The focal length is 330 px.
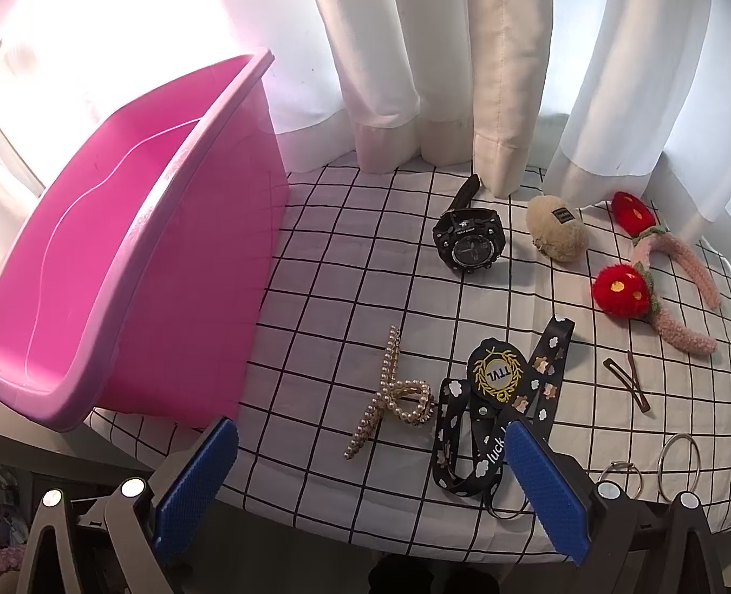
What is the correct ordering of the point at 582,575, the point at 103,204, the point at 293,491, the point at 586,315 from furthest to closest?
1. the point at 103,204
2. the point at 586,315
3. the point at 293,491
4. the point at 582,575

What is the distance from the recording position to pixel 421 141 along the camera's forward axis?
37.2cm

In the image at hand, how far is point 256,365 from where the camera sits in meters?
0.289

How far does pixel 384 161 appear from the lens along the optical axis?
0.381 metres

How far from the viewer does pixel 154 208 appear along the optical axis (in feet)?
0.441

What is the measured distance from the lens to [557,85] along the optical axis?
0.910ft

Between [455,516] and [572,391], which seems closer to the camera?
[455,516]

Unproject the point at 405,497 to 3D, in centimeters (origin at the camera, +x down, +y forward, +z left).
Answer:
(15.2, 21.9, -3.0)

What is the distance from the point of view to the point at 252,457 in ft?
0.808

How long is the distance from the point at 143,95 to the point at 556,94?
19.03 inches

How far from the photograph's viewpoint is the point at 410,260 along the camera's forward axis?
32.5 centimetres

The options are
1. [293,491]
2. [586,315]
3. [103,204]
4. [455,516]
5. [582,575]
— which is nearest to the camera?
[582,575]

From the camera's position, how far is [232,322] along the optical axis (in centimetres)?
25.5

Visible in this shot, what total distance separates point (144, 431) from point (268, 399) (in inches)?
5.87

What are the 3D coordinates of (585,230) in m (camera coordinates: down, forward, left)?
(-0.073, 0.281, -0.223)

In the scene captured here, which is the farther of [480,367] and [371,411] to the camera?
[480,367]

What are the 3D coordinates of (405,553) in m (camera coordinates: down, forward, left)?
(0.195, 0.197, -0.030)

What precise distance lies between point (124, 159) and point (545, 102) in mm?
524

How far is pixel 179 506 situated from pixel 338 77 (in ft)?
1.325

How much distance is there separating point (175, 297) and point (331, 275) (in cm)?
17.5

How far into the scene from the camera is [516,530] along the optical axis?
191mm

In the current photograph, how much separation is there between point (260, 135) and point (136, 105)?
202 millimetres

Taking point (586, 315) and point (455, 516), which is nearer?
point (455, 516)
